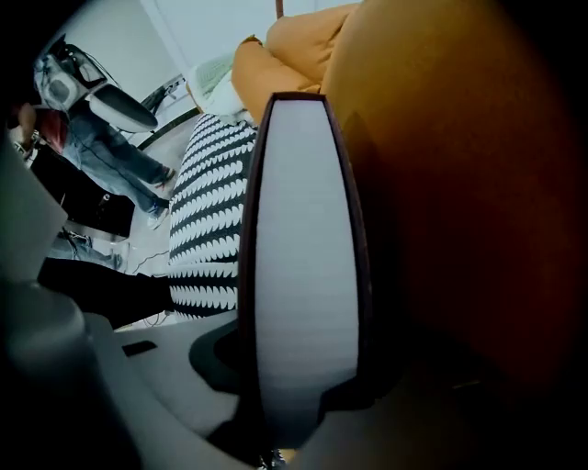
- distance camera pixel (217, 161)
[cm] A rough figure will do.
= 32
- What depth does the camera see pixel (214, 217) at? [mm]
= 288
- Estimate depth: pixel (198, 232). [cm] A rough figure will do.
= 29
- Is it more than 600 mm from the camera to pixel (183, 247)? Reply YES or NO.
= NO
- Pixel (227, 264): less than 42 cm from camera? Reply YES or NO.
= YES
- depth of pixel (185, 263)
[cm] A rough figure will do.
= 29
